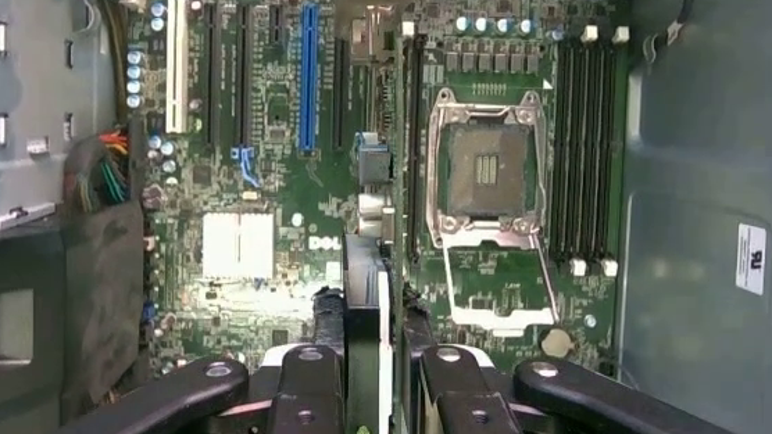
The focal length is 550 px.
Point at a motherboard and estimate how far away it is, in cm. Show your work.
Pixel: (277, 129)
Edge pixels: (149, 145), (621, 139)
Size in pixels = sqrt((621 - 149)**2 + (145 - 139)**2) = 472 px
Real size ~ 30.2 cm
Depth = focal length * real size / size in pixels = 550 * 30.2 / 472 = 35.2 cm
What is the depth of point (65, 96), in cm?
28.4
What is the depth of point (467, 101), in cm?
35.0
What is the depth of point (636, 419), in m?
0.083
